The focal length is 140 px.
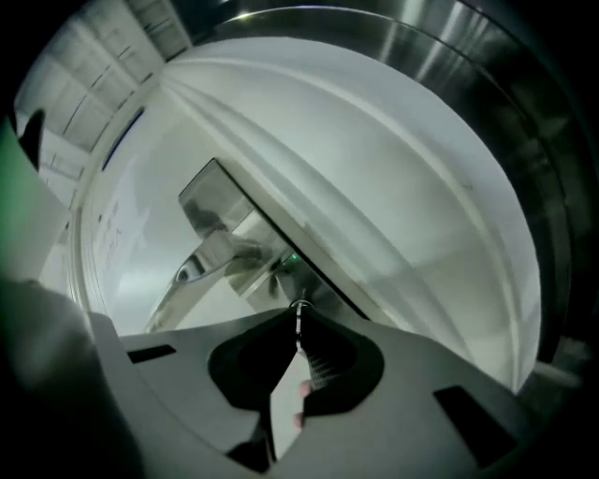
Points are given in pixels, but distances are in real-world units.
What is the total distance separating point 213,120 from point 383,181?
0.652 feet

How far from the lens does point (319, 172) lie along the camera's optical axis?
0.337 feet

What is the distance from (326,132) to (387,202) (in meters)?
0.073

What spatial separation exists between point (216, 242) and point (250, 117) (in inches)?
5.22

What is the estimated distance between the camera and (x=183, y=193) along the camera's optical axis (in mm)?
146

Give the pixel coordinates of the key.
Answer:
(298, 312)

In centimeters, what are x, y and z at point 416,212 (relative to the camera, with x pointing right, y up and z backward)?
(8.4, 1.9, -8.6)

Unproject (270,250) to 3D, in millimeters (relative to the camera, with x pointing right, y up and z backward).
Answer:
(-27, -10, -123)

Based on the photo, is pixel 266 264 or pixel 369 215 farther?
pixel 266 264

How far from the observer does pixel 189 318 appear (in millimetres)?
136

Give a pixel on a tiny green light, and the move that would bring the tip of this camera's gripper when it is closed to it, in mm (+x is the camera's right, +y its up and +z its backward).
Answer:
(293, 256), offset (0, 37, -15)

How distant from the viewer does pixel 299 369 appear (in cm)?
12.1

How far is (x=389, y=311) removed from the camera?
0.104 metres

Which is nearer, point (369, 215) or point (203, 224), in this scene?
point (369, 215)

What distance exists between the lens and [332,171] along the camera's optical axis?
0.100 m

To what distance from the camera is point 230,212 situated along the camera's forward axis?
0.135m

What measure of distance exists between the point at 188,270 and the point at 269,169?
0.096 m

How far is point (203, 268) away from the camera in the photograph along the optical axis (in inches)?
2.77
